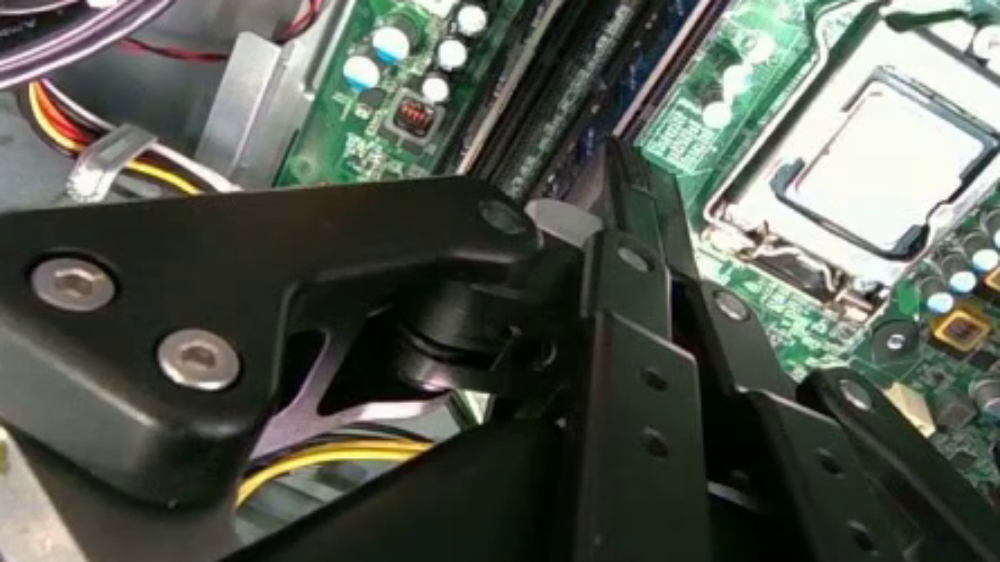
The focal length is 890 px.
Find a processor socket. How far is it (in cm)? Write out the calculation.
Position in the image: (902, 129)
Edge pixels: (777, 273), (986, 32)
Size in the image = √((986 − 777)² + (273 − 32)²) = 319 px
Physical size ≈ 7.1 cm
Distance from the camera = focal length × physical size / size in the image = 890 × 7.1 / 319 = 19.8 cm
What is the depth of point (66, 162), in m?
0.192
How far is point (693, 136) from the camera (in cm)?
20.3
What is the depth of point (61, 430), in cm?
7.0
